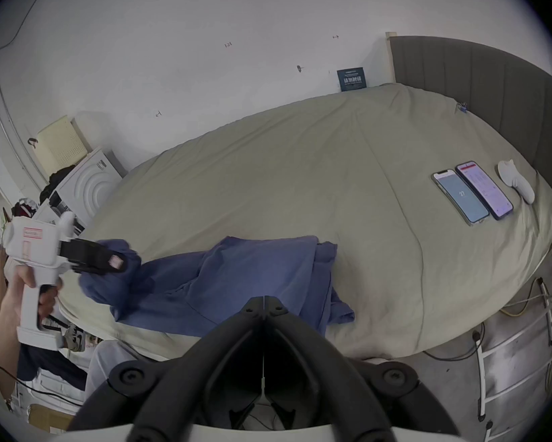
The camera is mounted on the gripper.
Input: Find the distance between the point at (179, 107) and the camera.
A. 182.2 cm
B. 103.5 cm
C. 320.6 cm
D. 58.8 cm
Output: B. 103.5 cm
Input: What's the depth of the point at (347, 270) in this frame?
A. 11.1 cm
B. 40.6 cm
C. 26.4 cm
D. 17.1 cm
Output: C. 26.4 cm
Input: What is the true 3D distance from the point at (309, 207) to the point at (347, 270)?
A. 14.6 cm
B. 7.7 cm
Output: A. 14.6 cm
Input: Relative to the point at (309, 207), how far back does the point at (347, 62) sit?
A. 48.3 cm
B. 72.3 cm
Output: A. 48.3 cm
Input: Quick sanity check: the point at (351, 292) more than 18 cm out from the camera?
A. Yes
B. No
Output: A. Yes
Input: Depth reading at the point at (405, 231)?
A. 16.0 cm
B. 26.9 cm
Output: B. 26.9 cm
